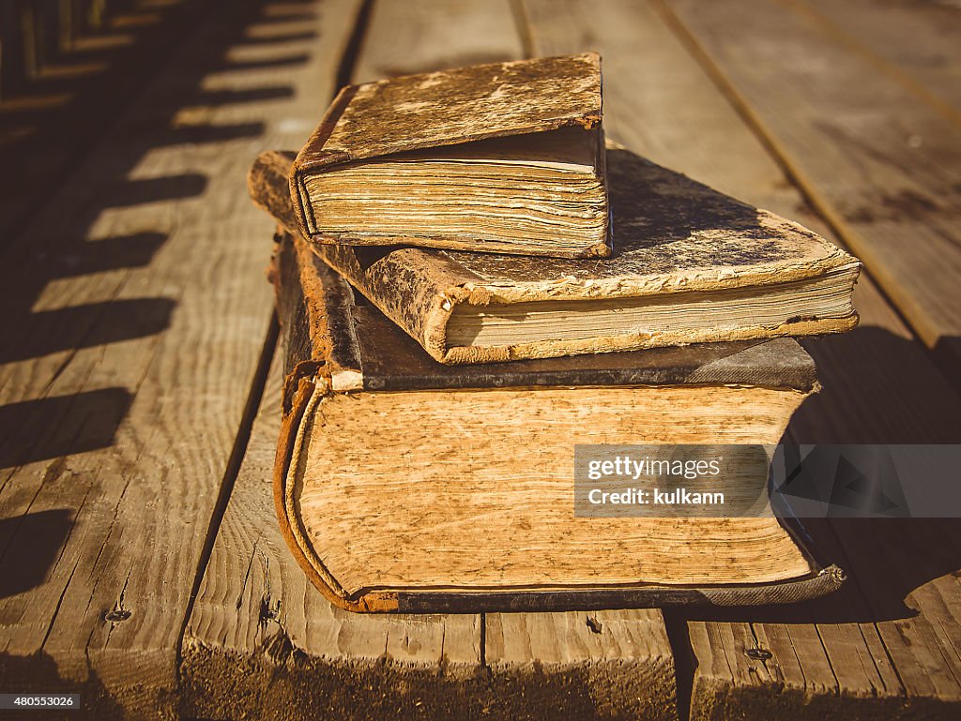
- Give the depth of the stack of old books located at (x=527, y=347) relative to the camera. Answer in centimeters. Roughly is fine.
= 36
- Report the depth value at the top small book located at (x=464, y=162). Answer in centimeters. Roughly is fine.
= 37
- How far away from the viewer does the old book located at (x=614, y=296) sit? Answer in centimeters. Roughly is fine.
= 36
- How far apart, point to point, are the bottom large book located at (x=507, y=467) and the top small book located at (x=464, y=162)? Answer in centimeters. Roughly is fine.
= 8
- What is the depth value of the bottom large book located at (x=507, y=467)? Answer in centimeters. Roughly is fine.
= 36
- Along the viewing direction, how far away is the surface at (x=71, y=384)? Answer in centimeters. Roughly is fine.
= 47
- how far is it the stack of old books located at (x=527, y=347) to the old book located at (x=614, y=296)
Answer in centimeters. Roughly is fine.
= 3
